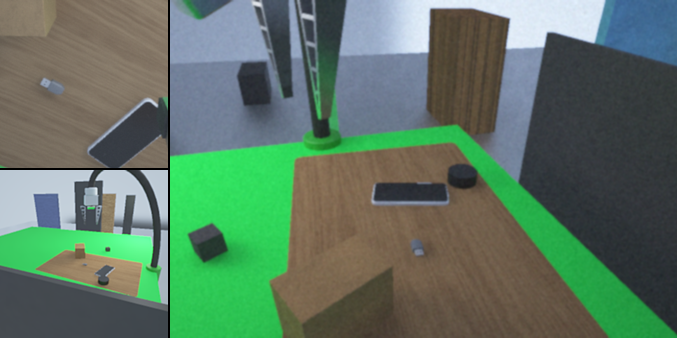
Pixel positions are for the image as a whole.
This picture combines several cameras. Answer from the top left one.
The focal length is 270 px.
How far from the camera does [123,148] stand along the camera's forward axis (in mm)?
448

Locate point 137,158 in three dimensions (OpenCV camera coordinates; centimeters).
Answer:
(9.4, 13.0, 46.8)

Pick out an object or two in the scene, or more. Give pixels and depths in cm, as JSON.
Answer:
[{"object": "phone", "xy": [127, 136], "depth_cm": 43.6}, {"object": "plug", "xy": [53, 86], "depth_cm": 39.4}]

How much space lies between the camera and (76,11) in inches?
13.78

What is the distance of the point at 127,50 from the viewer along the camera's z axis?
373 millimetres

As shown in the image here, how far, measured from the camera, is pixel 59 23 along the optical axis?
0.359 m

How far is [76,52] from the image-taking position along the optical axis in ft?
1.240

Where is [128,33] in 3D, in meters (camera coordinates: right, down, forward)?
(0.061, -0.070, 0.361)

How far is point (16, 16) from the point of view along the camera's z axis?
272mm

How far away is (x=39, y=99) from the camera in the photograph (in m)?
0.418

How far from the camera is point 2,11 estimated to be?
27.0 cm
